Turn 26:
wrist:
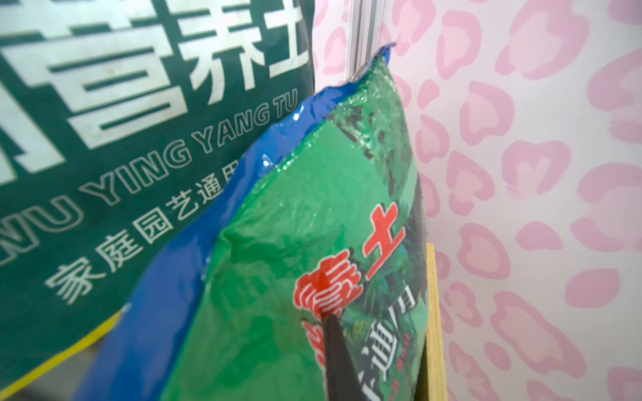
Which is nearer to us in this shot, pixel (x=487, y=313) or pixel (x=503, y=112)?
pixel (x=503, y=112)

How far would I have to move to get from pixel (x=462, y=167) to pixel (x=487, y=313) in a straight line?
about 19.3 cm

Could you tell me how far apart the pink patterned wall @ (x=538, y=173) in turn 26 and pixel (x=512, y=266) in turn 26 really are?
about 10.8 cm

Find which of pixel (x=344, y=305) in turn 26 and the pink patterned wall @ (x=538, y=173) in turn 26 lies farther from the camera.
the pink patterned wall @ (x=538, y=173) in turn 26

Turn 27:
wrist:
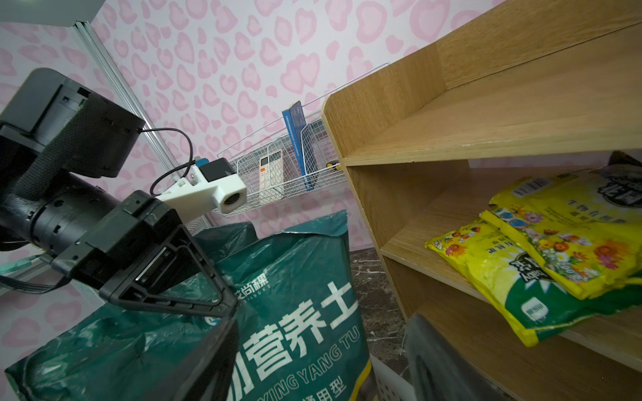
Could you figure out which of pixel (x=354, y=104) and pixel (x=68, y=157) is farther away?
pixel (x=354, y=104)

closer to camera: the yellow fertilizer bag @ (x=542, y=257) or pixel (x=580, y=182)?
the yellow fertilizer bag @ (x=542, y=257)

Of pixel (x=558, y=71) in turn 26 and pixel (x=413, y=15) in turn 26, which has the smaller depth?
pixel (x=558, y=71) in turn 26

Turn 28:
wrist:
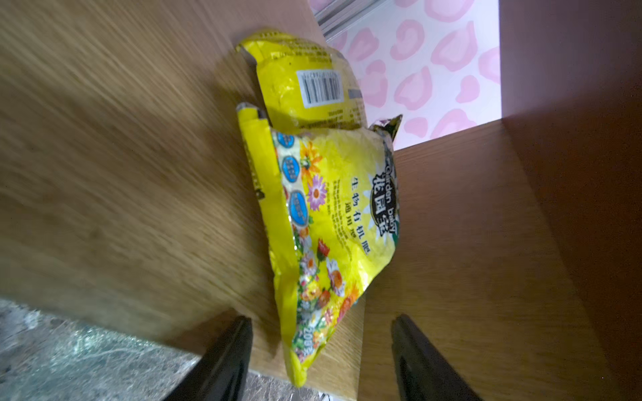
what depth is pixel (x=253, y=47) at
about 11.6 cm

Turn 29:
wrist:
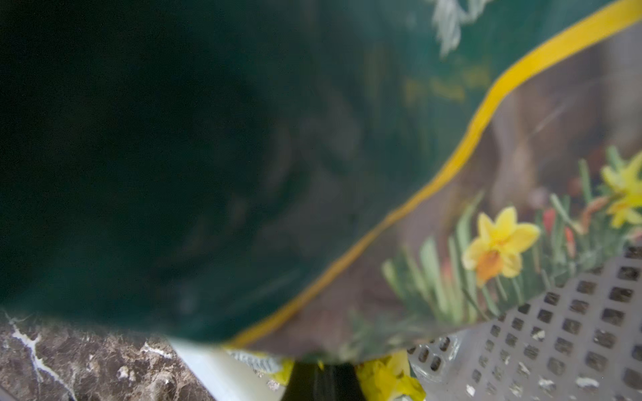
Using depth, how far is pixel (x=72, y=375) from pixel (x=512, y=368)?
about 45.3 cm

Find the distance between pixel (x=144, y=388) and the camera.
about 24.4 cm

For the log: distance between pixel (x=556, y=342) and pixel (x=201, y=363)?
about 18.8 cm

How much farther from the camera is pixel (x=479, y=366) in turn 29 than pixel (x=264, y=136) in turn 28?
7.1 cm

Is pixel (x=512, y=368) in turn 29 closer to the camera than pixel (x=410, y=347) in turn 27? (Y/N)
N

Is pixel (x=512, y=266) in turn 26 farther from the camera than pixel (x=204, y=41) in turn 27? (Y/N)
N

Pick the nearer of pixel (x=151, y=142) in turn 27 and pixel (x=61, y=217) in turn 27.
pixel (x=61, y=217) in turn 27

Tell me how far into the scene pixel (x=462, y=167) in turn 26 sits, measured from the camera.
about 29.0 cm

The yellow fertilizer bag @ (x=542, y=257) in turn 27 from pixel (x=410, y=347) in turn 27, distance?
about 18.4 cm

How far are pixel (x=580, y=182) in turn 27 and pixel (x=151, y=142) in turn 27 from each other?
about 106.4 cm

